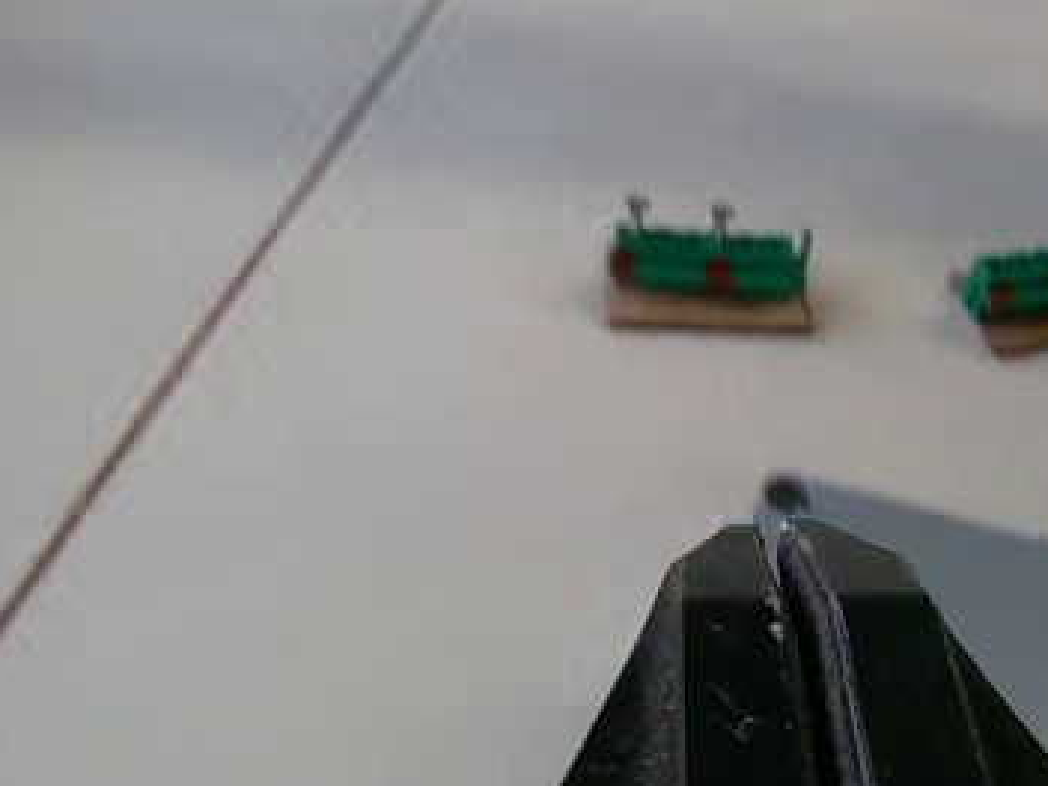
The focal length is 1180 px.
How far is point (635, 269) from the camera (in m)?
0.284
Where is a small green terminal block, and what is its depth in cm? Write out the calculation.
Pixel: (713, 260)
Edge pixels: (611, 237), (805, 263)
Apparent size = sqrt((805 - 611)^2 + (263 - 237)^2) = 196 px
Real size: about 4.8 cm
Distance = focal length * real size / apparent size = 1180 * 4.8 / 196 = 28.9 cm
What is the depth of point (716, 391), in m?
0.271
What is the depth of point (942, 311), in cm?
29.4
